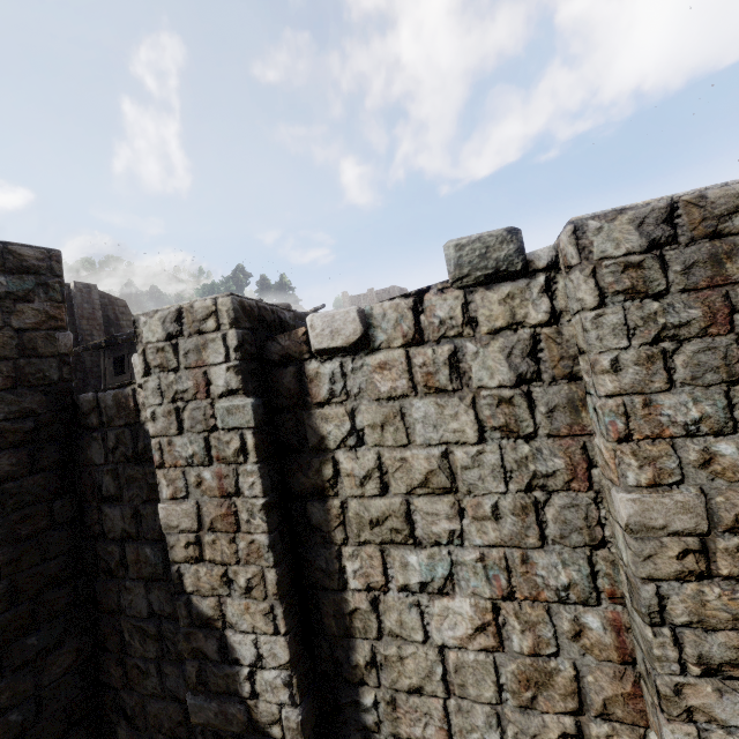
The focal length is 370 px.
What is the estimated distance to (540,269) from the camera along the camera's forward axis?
3160 mm

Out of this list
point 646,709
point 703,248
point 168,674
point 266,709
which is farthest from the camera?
point 168,674

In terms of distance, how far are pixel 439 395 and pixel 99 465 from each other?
4402 mm

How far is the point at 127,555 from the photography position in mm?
4598

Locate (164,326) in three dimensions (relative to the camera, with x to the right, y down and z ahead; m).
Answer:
(-2.13, -0.45, 3.85)

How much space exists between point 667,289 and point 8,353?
672 centimetres

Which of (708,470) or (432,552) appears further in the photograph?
(432,552)

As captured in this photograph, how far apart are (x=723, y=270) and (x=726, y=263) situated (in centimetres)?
5

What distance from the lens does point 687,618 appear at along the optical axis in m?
2.57

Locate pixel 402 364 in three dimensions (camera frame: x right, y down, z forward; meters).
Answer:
(0.31, -0.05, 3.53)

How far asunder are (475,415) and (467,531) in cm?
108

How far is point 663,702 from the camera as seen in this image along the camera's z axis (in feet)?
8.66

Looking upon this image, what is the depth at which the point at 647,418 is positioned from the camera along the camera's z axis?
2621mm

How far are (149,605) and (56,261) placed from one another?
182 inches

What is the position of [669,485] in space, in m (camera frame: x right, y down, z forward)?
(2.10, 0.81, 2.59)

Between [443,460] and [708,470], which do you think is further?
[443,460]

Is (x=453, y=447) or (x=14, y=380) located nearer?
(x=453, y=447)

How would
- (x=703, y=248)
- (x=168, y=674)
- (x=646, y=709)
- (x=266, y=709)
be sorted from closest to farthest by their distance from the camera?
(x=703, y=248), (x=646, y=709), (x=266, y=709), (x=168, y=674)

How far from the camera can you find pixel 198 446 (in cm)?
375

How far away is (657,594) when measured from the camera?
2.62 meters

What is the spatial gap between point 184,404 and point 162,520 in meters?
1.26

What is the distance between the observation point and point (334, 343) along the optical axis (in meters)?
3.66

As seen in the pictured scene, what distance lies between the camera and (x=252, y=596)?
3.60 metres
